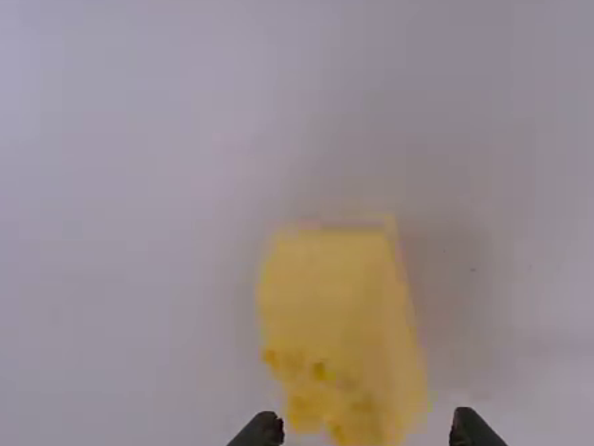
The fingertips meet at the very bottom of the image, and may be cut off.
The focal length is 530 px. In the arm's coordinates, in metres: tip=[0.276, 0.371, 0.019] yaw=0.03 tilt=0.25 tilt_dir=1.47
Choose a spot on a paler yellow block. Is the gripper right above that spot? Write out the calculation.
Paler yellow block: pixel (343, 353)
Going straight down, the gripper lands at: (364, 375)
Error right in the picture ≈ -0.005 m
Error up in the picture ≈ 0.004 m
Picture right, in the arm's axes = (cos(yaw), sin(yaw)) = (cos(0.03), sin(0.03)) = (1.000, 0.030)
Picture up, in the arm's axes = (-sin(yaw), cos(yaw)) = (-0.030, 1.000)
Move = error right * picture right + error up * picture up = -0.005 * (1.000, 0.030) + 0.004 * (-0.030, 1.000) = (-0.005, 0.004) m
New position = tip + move = (0.276, 0.371) + (-0.005, 0.004) = (0.271, 0.375) m
Distance to move = sqrt((-0.005)^2 + 0.004^2) = 0.006 m
Lined up (within 0.02 m)? 0.006 < 0.02, so yes
